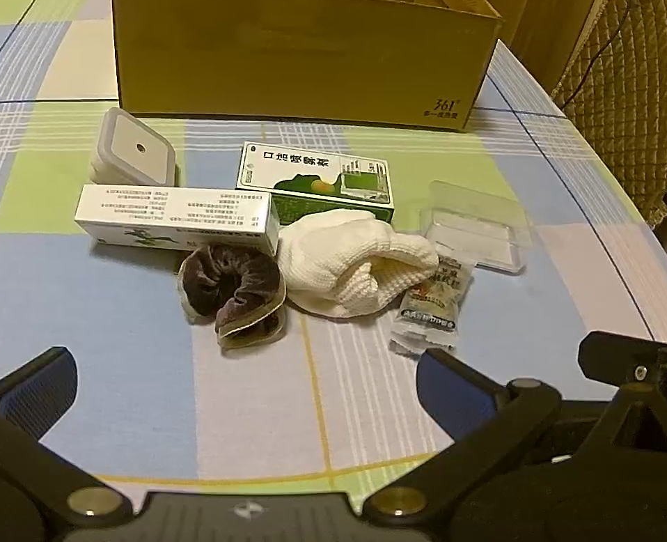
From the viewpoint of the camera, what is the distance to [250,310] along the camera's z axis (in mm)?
286

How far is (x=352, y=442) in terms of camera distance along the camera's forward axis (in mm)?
285

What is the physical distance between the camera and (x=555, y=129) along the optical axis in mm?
559

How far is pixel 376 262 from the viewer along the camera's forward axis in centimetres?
31.9

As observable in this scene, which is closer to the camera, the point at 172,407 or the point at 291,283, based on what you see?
the point at 172,407

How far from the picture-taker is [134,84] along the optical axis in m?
0.40

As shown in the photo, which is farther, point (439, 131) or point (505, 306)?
point (439, 131)

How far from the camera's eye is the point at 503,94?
58.0 cm

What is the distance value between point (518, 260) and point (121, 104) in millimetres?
363

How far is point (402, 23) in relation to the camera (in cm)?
39.3

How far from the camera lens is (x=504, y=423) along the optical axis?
8.5 cm

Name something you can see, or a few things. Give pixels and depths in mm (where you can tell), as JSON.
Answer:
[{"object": "snack packet", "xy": [427, 307], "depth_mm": 327}, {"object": "grey square container", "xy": [137, 148], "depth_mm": 342}, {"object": "white knitted cloth", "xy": [350, 264], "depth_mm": 304}, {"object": "clear plastic tray", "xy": [478, 227]}, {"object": "long white box", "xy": [177, 219], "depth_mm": 294}, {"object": "open cardboard box", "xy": [296, 56], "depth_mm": 405}]

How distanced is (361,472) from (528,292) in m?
0.20

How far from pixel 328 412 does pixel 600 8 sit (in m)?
1.04

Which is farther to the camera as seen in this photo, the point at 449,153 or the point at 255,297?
the point at 449,153

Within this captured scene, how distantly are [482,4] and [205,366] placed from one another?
1.314 feet

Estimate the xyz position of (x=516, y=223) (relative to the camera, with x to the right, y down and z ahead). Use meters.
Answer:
(0.162, -0.039, 0.436)

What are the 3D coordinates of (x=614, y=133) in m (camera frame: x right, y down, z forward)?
(0.585, -0.261, 0.925)
